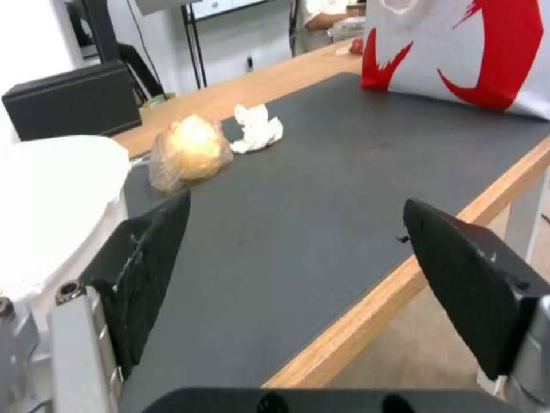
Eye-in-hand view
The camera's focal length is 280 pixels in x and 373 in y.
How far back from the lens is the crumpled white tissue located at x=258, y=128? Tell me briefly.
About 401 mm.
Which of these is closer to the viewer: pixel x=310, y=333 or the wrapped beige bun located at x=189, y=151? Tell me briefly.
pixel x=310, y=333
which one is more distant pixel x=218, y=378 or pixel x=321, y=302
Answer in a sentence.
The farther one is pixel x=321, y=302.
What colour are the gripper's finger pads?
Black
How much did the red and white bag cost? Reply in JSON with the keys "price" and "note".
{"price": null, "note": "The photo doesn't show what the bag cost, so I can't tell."}
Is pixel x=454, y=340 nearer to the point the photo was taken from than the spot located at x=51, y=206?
no
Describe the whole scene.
A gripper with two dark fingers is held over a table that has a dark grey surface and a light wooden edge. On the table are a round, bread-like item in clear plastic and a crumpled white tissue, with a red and white bag at the far right. A black box and a rounded white object are on the left, and part of a person can be seen in the background.
